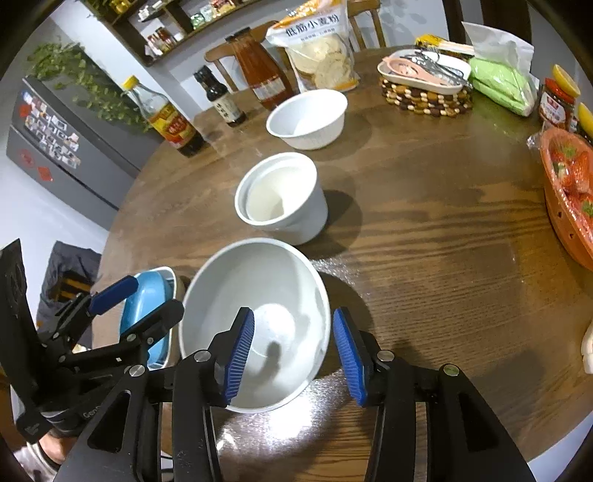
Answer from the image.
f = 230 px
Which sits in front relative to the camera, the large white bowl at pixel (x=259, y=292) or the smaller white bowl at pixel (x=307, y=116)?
The large white bowl
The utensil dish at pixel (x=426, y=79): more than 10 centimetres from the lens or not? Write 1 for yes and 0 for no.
1
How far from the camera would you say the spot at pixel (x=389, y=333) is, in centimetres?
17.1 centimetres
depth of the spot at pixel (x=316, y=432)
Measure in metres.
0.155 metres
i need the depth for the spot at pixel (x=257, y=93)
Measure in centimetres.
34.9 centimetres
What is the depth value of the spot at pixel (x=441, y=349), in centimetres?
14.7 centimetres
